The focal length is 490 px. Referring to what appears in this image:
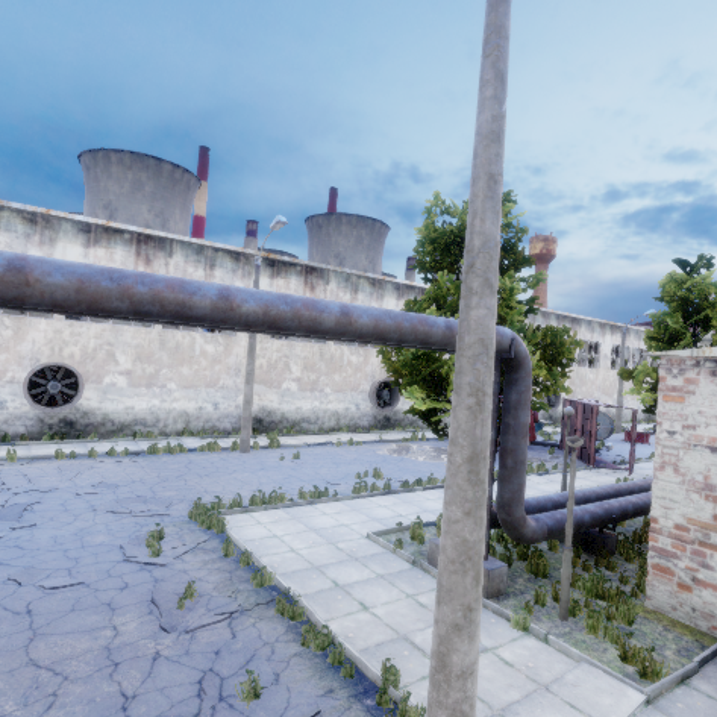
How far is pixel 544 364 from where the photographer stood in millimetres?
12521

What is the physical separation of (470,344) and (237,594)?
281 inches

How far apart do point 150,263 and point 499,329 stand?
65.3ft

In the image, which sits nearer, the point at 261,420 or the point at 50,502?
the point at 50,502

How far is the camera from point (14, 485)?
1500cm

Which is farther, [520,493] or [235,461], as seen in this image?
[235,461]

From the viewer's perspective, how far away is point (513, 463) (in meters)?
9.93

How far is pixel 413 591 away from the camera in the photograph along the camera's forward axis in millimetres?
9564

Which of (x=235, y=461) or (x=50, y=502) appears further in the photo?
(x=235, y=461)

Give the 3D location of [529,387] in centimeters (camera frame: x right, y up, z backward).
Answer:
(360, -60, -999)

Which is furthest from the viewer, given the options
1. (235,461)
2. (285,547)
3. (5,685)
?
(235,461)

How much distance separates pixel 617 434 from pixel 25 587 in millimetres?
40792

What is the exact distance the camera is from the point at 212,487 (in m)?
16.2

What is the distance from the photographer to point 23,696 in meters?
6.25

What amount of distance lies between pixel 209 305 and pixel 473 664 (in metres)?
5.04

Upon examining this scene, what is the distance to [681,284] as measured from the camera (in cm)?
2030

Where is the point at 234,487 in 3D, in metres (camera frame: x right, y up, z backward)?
(-4.11, -4.30, -16.38)

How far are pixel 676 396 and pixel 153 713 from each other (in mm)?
9930

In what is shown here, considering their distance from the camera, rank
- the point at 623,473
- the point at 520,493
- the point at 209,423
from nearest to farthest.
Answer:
the point at 520,493 → the point at 623,473 → the point at 209,423

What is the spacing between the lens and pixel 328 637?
24.8ft

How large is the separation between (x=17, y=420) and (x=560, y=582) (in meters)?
22.2

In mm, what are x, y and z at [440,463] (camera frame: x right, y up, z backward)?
(3878, -4900, -22603)

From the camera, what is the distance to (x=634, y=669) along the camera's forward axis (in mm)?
7159
